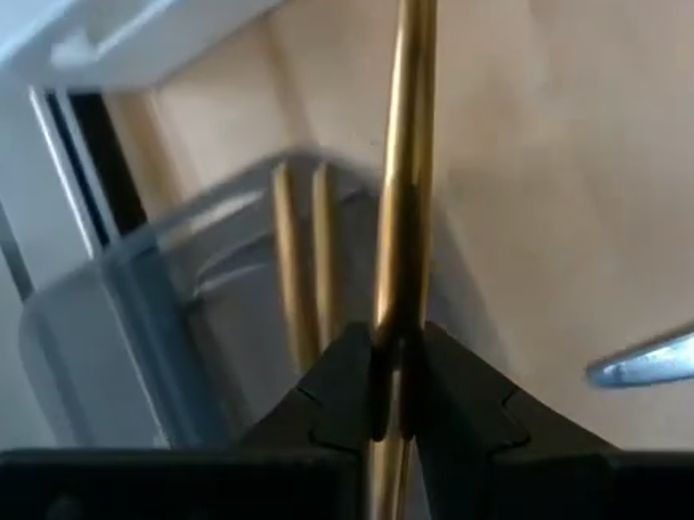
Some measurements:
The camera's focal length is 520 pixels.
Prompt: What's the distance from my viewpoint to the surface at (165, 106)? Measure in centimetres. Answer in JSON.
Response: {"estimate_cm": 22.8}

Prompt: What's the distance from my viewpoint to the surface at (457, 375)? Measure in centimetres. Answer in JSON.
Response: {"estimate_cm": 7.8}

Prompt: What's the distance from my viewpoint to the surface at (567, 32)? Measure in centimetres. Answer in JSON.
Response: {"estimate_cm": 16.6}

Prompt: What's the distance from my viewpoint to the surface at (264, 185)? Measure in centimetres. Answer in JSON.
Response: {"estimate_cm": 21.4}

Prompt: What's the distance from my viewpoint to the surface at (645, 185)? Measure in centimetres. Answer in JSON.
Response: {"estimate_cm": 16.6}

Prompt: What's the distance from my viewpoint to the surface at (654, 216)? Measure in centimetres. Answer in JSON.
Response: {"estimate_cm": 16.7}

